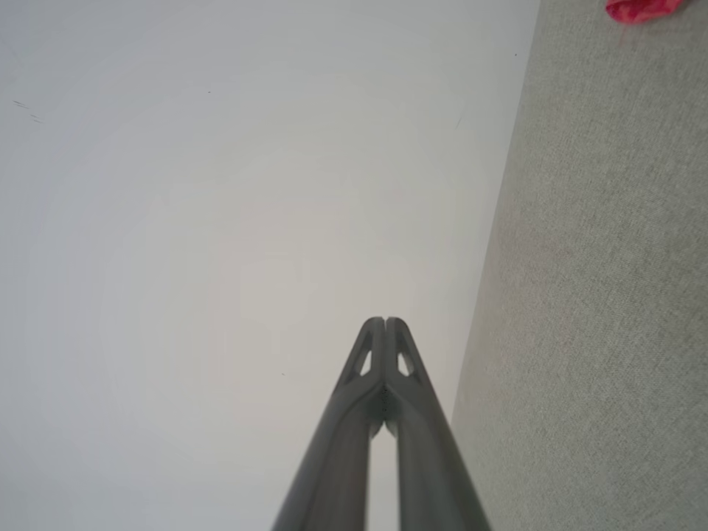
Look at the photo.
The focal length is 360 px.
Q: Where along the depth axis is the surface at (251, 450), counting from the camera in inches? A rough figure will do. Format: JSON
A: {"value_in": 28}
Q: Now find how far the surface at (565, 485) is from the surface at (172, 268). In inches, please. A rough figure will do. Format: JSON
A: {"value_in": 21}
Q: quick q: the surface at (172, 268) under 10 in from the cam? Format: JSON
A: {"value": false}
